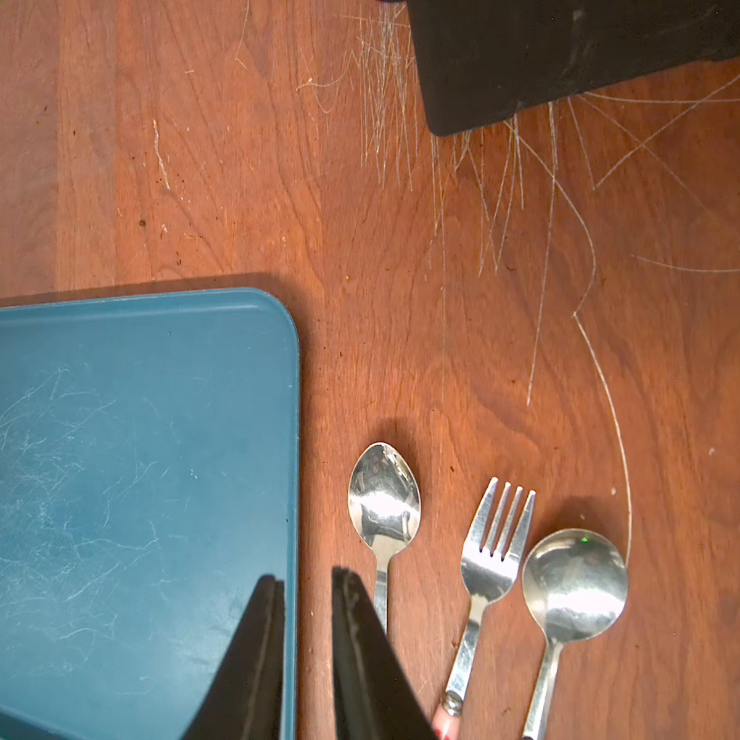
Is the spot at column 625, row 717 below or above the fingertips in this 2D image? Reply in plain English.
In the 2D image, the spot at column 625, row 717 is below the fingertips.
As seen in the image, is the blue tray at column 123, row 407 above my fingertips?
Yes.
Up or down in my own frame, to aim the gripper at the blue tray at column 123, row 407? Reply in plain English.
Move down.
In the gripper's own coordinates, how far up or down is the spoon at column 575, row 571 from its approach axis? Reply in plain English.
Go 0.055 m down.
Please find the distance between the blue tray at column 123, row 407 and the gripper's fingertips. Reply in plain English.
About 0.214 m.
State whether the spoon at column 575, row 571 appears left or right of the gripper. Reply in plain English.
Right, judging by the image.
